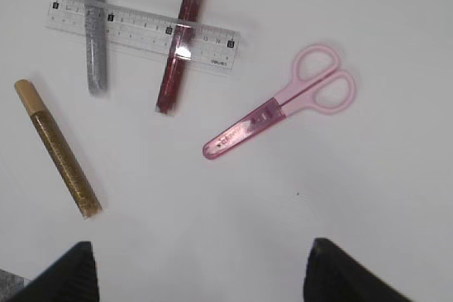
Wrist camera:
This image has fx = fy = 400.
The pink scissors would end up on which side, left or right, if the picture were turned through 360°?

Right.

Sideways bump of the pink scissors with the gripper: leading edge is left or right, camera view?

Right.

